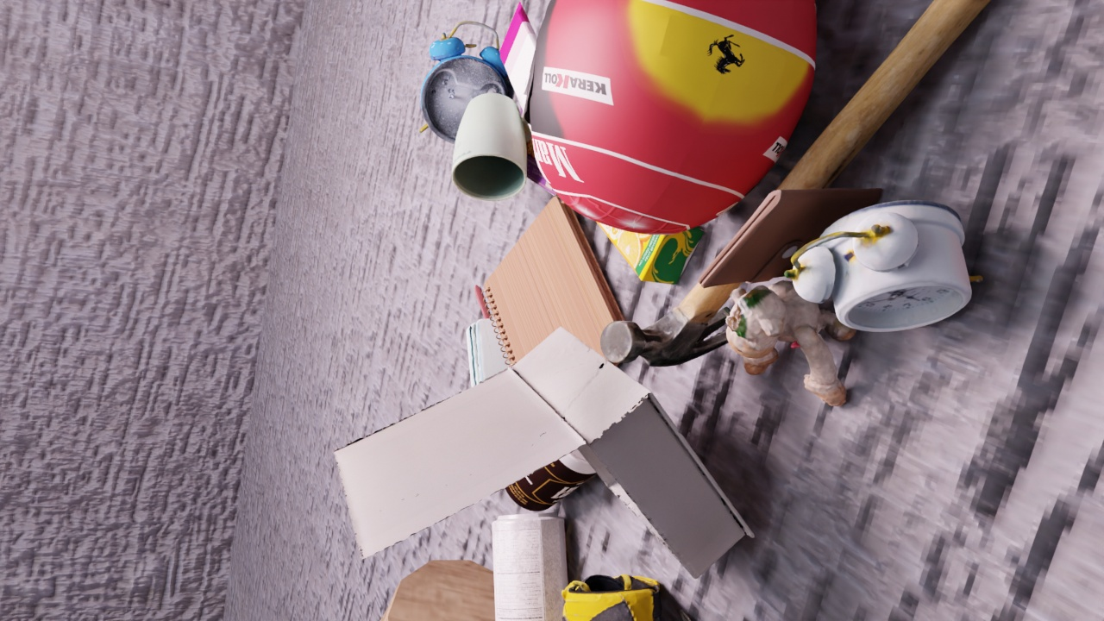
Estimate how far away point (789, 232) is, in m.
0.52
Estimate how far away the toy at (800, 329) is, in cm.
54.6
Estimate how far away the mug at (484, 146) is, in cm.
92.1
